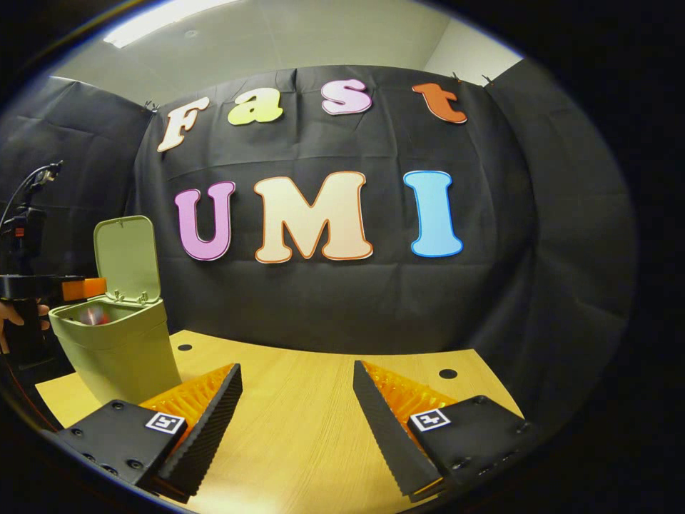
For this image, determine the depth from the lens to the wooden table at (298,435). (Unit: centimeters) It's 30.6 centimeters away.
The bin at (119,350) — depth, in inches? About 7.5 inches.
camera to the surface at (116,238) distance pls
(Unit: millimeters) Maybe 300 millimeters.
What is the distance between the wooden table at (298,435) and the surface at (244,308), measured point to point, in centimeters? Close to 51.9 centimeters.
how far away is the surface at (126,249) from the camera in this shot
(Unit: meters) 0.315 meters or so.
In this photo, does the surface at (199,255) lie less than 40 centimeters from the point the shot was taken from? No
